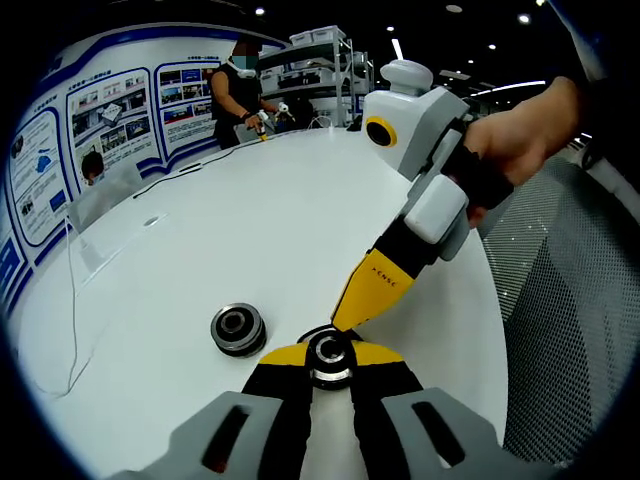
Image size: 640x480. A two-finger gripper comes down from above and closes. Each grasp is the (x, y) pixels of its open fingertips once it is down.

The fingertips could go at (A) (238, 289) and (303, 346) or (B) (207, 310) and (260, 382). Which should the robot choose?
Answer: B

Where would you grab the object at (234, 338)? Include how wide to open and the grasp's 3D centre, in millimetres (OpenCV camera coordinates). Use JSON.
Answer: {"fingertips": [[208, 354], [272, 311]], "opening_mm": 65, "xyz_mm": [-67, 69, 146]}

